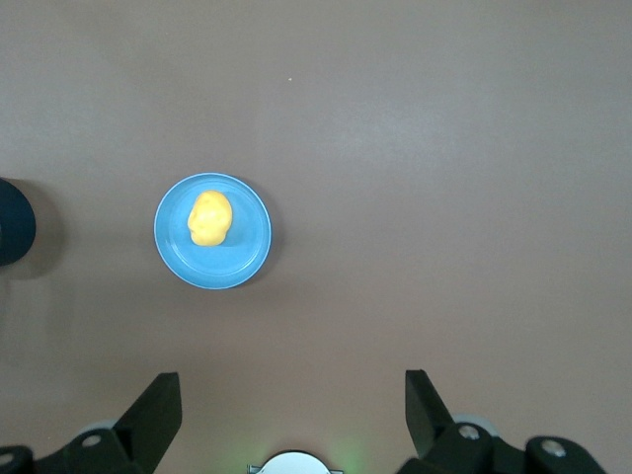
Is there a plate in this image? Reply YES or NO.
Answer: YES
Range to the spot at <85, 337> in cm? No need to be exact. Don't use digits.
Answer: Seventy centimetres
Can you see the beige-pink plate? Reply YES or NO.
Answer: NO
